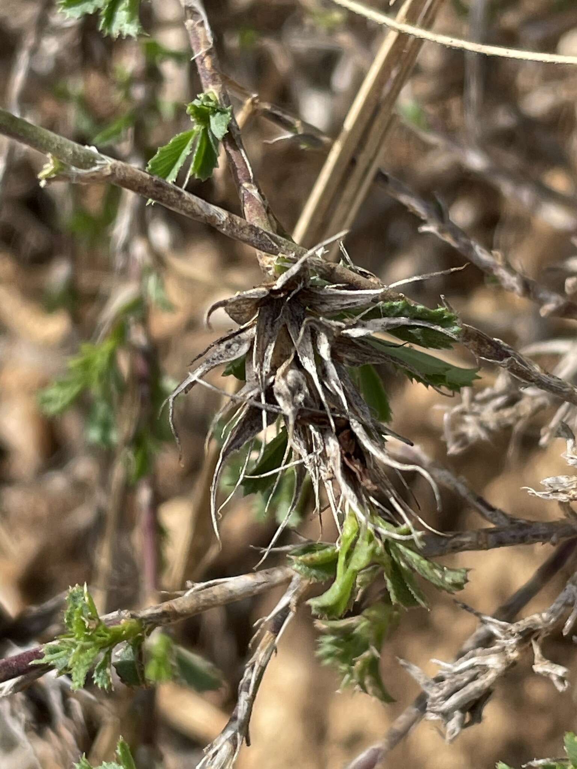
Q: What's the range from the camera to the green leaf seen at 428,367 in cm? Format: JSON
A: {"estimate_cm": 12.1}
